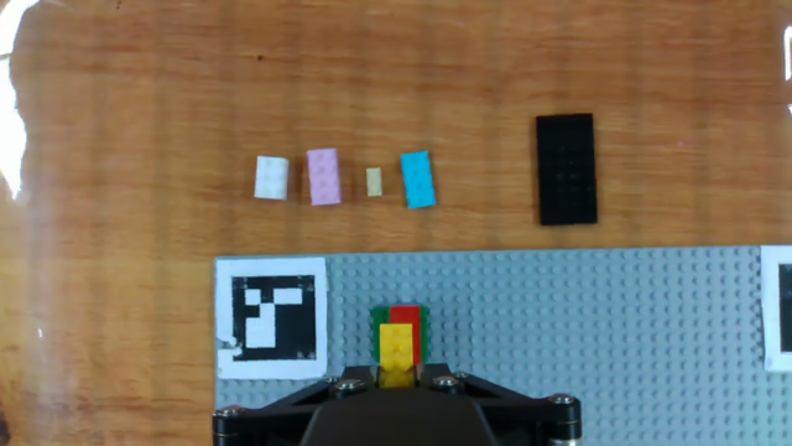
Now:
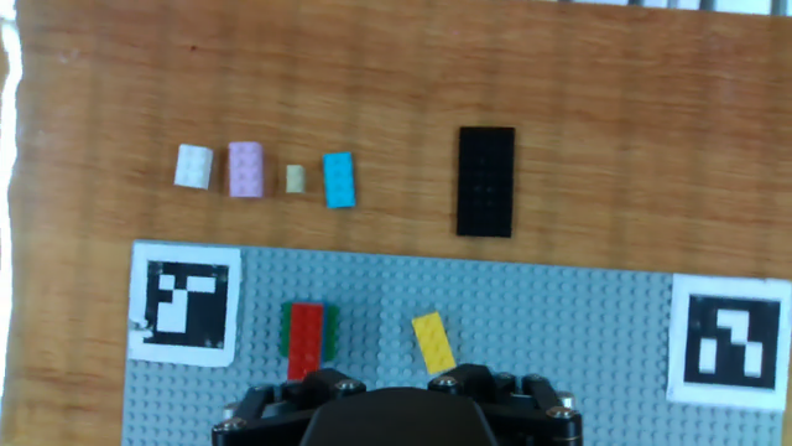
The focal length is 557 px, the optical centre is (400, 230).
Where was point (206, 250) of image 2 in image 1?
[290, 262]
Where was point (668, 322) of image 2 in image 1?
[760, 294]
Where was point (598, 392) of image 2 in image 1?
[696, 368]
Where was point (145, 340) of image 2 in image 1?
[235, 358]
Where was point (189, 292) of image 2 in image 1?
[277, 306]
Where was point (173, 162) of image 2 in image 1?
[251, 175]
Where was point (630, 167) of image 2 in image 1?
[709, 144]
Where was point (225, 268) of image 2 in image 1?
[311, 277]
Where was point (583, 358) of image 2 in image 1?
[679, 337]
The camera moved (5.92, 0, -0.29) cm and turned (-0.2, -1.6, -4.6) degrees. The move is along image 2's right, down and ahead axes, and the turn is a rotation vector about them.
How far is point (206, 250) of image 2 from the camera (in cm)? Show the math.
In image 1: (290, 262)
Lens distortion: small
Corrected for the turn = (290, 262) rotated by (0.2, 1.6, 4.6) degrees = (304, 252)
Parallax in x = 304 - 206 = 98 px
Pixels from centre = 304 - 400 = -96 px
Depth = (focal length · move right - pixels from centre · move ahead) / parallax = (557 · 5.92 - (-96) · (-0.29)) / 98 = (3297.44 - 27.84) / 98 = 3269.6 / 98 = 33.4 cm
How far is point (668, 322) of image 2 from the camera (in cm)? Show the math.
In image 1: (760, 294)
Lens distortion: small
Corrected for the turn = (760, 294) rotated by (0.2, 1.6, 4.6) degrees = (776, 323)
Parallax in x = 776 - 668 = 108 px
Pixels from centre = 776 - 400 = 376 px
Depth = (focal length · move right - pixels from centre · move ahead) / parallax = (557 · 5.92 - 376 · (-0.29)) / 108 = (3297.44 - (-109.04)) / 108 = 3406.48 / 108 = 31.5 cm
